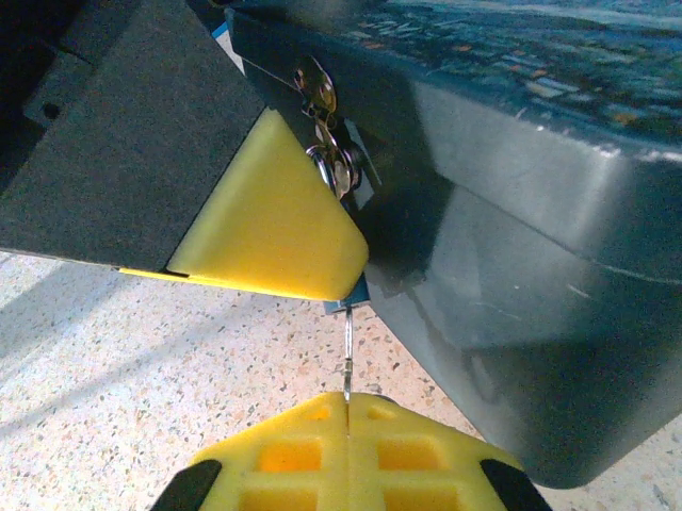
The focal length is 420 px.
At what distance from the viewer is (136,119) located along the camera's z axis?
0.241 ft

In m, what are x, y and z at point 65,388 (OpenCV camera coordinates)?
(-0.171, 0.079, 0.254)

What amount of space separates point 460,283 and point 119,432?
205 millimetres

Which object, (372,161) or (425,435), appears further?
(372,161)

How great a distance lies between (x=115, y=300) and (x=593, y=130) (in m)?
0.31

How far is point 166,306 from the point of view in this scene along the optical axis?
0.26 metres

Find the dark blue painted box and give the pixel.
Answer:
(512,213)

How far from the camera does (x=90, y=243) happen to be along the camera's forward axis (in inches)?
2.89

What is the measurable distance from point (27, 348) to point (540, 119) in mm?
369

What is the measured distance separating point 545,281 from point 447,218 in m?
0.02

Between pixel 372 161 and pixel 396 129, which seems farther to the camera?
pixel 372 161

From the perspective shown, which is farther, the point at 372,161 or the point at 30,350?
the point at 30,350

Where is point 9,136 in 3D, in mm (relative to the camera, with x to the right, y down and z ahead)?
(-62, -23, 77)

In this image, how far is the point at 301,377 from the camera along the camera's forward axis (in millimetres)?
186

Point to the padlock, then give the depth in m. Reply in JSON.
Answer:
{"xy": [357, 301], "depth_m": 0.101}

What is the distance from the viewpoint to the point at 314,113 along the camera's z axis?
0.11 metres

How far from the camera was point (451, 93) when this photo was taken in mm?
60

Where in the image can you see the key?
(347,351)

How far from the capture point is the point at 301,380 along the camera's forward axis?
0.607 ft

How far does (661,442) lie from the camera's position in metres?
0.12
